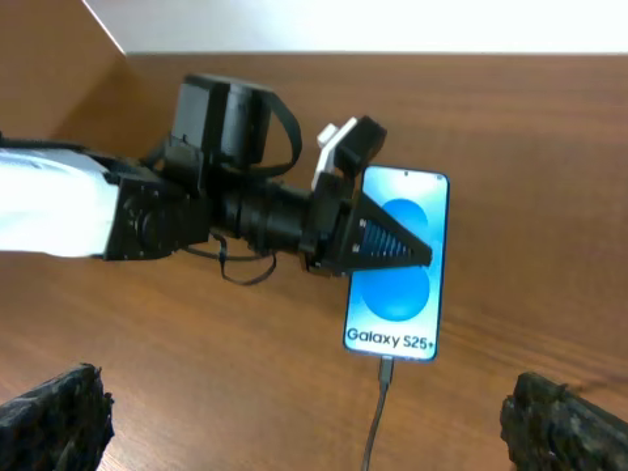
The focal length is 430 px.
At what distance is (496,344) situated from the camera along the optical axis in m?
0.38

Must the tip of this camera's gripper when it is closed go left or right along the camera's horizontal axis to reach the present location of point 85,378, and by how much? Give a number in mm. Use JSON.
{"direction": "left", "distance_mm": 46}

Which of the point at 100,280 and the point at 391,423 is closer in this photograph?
the point at 391,423

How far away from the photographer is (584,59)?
0.54 meters

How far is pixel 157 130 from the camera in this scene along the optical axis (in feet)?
2.46

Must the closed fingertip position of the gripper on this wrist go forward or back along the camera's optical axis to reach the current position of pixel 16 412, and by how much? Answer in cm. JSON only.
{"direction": "back", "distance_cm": 2.6}

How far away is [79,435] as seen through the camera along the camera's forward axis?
8.4 centimetres

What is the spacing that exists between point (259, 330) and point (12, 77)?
0.72 meters

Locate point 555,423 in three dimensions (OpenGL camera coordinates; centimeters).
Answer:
(4.4, -3.5, -7.8)

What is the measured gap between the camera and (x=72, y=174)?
221mm

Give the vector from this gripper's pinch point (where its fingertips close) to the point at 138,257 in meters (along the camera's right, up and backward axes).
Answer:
(-0.110, 0.021, -0.173)

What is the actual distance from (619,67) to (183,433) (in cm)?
65.3

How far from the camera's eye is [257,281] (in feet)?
1.64

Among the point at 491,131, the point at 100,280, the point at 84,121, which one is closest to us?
the point at 491,131

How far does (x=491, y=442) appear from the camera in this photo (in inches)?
13.49

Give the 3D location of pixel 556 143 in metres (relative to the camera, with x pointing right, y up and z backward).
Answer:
(0.278, 0.106, -0.485)

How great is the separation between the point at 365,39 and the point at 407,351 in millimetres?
511

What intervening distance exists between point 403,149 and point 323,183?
10.87 inches

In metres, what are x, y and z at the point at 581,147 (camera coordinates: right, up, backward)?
(0.298, 0.098, -0.471)

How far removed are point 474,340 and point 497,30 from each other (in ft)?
1.36

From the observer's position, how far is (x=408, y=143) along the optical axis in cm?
55.3

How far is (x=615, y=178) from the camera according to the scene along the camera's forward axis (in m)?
0.44

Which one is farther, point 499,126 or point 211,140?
point 499,126

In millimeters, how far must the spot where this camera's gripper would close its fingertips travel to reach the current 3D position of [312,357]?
346

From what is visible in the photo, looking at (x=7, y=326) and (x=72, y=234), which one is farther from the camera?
(x=7, y=326)

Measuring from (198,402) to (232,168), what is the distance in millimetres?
261

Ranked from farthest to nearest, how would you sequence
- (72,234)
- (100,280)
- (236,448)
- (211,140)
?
(100,280) → (236,448) → (211,140) → (72,234)
